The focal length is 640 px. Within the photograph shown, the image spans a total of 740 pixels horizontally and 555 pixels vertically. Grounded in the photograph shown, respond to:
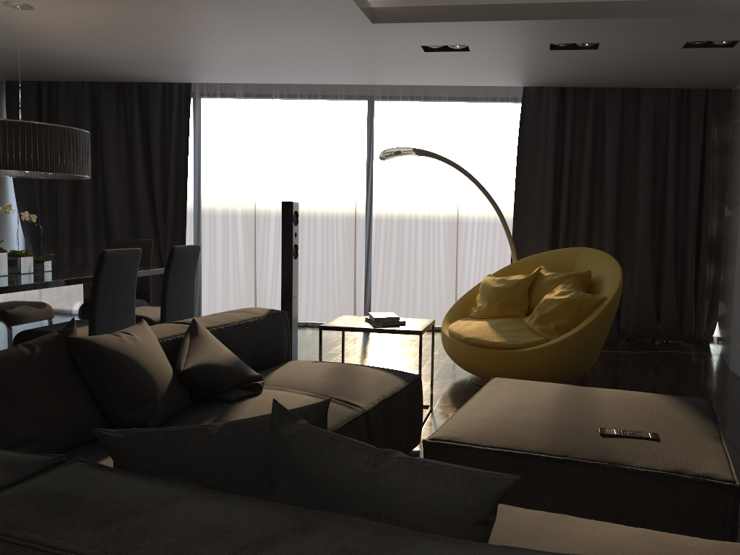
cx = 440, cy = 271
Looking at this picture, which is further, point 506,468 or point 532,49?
point 532,49

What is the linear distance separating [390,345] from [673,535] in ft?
14.8

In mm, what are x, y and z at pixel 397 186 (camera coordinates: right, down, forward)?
(-448, -899, 6774)

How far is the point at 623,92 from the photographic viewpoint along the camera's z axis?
20.6 feet

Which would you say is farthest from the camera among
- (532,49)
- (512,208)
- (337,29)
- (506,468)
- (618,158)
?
(512,208)

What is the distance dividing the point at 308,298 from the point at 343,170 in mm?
1432

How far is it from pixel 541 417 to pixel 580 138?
4.44 metres

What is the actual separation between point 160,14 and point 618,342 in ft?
16.3

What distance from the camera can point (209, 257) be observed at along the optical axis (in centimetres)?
697

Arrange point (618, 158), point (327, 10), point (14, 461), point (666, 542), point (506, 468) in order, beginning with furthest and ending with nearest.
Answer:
point (618, 158)
point (327, 10)
point (506, 468)
point (666, 542)
point (14, 461)

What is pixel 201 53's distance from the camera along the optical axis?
17.1 ft

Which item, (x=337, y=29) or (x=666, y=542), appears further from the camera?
(x=337, y=29)

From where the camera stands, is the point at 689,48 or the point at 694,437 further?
the point at 689,48

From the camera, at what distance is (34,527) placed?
0.99 metres

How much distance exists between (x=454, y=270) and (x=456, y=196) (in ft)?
2.57

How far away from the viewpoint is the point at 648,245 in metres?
6.29

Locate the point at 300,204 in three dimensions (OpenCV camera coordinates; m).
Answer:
(-1.49, -0.71, 6.84)

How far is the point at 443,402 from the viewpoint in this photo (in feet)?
13.6

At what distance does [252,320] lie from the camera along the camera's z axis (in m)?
3.23

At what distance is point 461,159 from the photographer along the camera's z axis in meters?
6.71

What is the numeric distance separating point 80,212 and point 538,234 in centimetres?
486

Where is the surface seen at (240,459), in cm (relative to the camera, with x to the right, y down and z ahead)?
(-39, 37, 124)

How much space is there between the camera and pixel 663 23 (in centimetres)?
415
